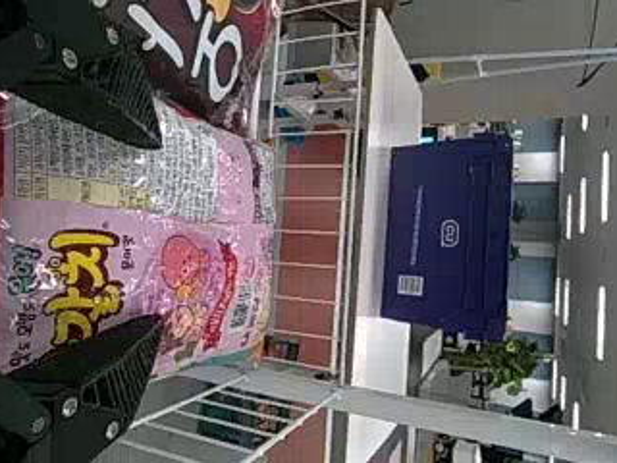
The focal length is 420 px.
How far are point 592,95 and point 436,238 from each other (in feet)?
4.80

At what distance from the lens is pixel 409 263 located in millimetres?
1146

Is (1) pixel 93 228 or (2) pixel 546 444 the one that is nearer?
(1) pixel 93 228

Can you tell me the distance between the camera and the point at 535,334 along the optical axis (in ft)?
31.01

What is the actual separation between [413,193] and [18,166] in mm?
1099

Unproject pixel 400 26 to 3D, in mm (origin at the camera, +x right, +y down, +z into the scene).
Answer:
(466, -1044, 2102)

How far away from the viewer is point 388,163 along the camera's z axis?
3.950 feet

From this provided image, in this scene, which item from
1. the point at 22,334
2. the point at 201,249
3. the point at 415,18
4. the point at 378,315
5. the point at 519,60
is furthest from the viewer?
the point at 415,18

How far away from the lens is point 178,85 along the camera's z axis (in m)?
0.25

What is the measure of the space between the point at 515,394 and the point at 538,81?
24.581 feet

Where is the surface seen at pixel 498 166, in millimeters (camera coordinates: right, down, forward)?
(487, -166, 1058)

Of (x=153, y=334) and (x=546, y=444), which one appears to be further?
(x=546, y=444)

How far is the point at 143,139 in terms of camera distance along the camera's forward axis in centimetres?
17.5

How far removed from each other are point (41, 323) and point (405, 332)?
4.546ft

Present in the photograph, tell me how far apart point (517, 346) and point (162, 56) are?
9242mm

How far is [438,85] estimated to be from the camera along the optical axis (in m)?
2.23

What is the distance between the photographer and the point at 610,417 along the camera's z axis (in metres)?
6.06

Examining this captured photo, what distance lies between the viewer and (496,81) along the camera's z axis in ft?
6.72

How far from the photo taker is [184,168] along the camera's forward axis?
0.21 m

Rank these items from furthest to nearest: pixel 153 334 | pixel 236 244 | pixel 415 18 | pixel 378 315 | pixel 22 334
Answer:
1. pixel 415 18
2. pixel 378 315
3. pixel 236 244
4. pixel 153 334
5. pixel 22 334

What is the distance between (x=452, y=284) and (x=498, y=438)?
2.784 feet

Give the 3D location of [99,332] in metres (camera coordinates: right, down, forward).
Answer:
(-0.086, 0.042, 0.173)

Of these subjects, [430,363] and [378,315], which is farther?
[430,363]
